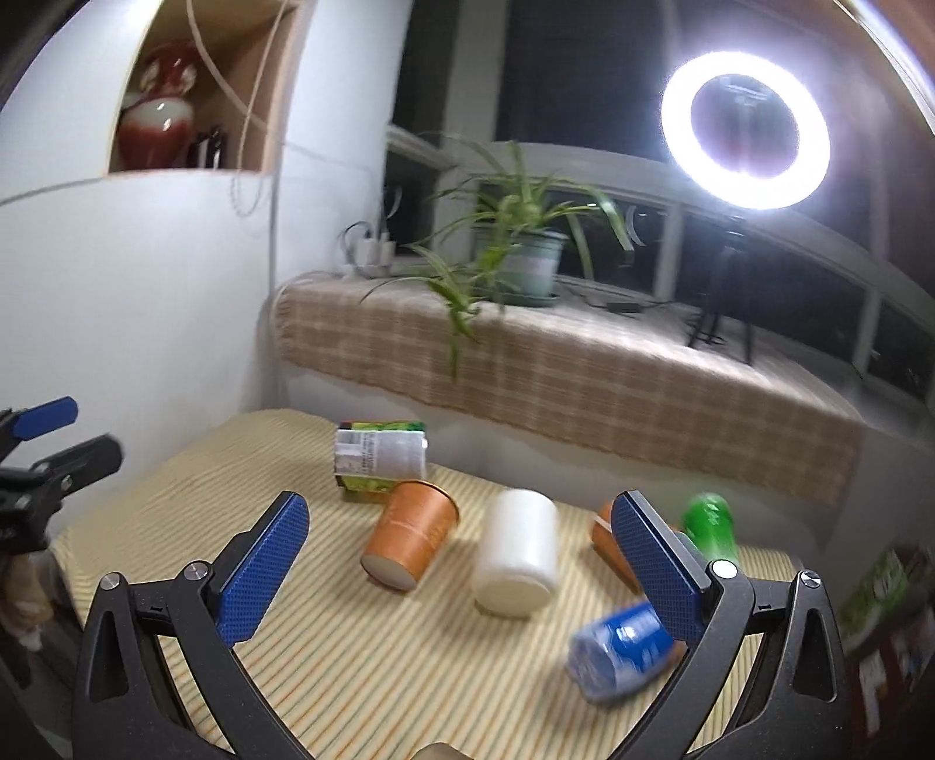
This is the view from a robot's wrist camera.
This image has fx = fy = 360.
Please work out how wide the carton at <380, 462> is. Use centimetres. -> 9.7
